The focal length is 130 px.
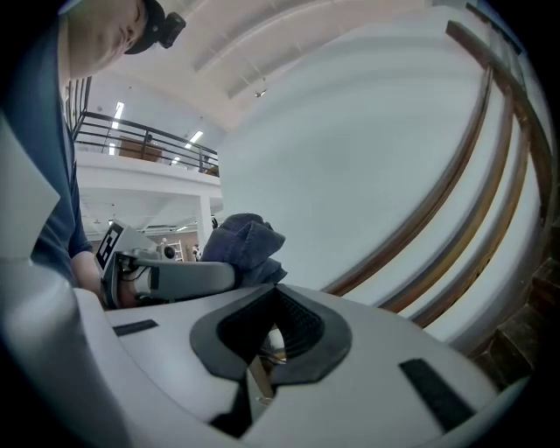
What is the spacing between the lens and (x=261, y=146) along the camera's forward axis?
62.5cm

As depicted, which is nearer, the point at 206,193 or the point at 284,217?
the point at 284,217

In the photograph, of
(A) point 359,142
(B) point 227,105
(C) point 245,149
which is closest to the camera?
(A) point 359,142

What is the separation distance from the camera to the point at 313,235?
1.779 ft

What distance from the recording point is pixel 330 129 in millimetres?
481

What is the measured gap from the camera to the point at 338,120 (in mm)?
462

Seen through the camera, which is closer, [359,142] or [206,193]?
[359,142]

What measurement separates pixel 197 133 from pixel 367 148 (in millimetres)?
4810

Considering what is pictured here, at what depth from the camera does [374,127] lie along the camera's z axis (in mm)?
401

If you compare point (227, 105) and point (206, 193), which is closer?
point (206, 193)

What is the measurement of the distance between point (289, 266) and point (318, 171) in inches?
17.41

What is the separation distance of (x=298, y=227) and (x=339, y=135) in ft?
1.411

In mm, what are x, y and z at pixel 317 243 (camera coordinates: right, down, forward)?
(154, 93, 537)

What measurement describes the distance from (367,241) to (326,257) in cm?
17.3

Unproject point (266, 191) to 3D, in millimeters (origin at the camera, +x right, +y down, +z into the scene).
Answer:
(-67, -147, 625)

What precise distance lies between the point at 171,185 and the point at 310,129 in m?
2.364

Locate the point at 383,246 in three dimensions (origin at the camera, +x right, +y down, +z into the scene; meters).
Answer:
(0.336, 0.081, 0.363)

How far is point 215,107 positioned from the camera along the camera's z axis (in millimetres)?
3018

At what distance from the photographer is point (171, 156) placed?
3.280 meters

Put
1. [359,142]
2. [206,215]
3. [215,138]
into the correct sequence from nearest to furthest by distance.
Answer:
[359,142] → [206,215] → [215,138]

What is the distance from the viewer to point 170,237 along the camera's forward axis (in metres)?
4.605

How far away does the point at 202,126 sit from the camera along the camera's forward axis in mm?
3285

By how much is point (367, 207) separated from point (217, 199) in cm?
286.0
